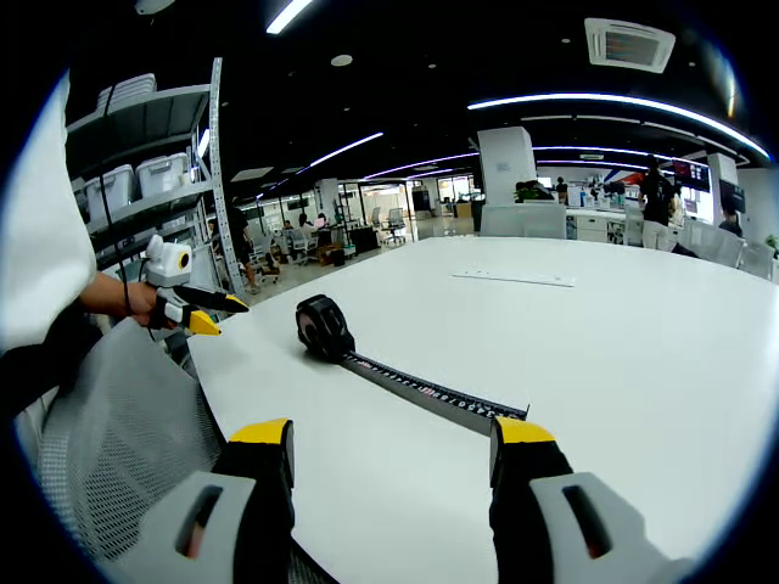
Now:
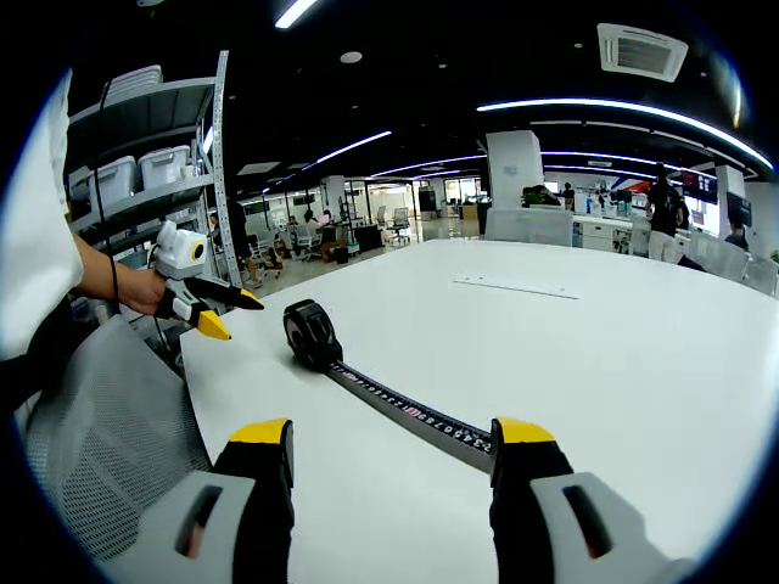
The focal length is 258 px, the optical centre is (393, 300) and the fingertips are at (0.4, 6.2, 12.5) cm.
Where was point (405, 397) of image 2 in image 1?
[420, 379]
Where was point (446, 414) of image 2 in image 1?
[458, 391]
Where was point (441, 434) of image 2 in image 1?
[455, 409]
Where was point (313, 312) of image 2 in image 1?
[326, 305]
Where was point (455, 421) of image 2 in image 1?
[467, 396]
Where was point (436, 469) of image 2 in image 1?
[444, 455]
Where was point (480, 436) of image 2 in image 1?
[491, 408]
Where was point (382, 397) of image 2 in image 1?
[397, 380]
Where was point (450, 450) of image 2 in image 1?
[465, 423]
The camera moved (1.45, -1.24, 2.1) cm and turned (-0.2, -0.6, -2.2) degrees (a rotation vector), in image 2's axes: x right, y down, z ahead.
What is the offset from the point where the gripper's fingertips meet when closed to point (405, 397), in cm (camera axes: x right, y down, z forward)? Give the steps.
In image 1: (420, 379)
Lens distortion: too large to triangulate
Depth ≈ 24.3 cm
Right of the camera ≈ 1.2 cm
Down from the camera ≈ 9.5 cm
From the fingertips = (right, down, depth) − fingertips = (1.2, 9.5, 24.3) − (0.4, 6.2, 12.5) = (0.8, 3.3, 11.8) cm
Is that point where the fingertips would close? no
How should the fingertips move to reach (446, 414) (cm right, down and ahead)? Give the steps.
In image 1: (458, 391)
Lens distortion: too large to triangulate
Depth ≈ 22.6 cm
Right of the camera ≈ 5.0 cm
Down from the camera ≈ 10.8 cm
From the fingertips = (right, down, depth) − fingertips = (5.0, 10.8, 22.6) − (0.4, 6.2, 12.5) = (4.6, 4.6, 10.1) cm
Is that point where the fingertips would close? no
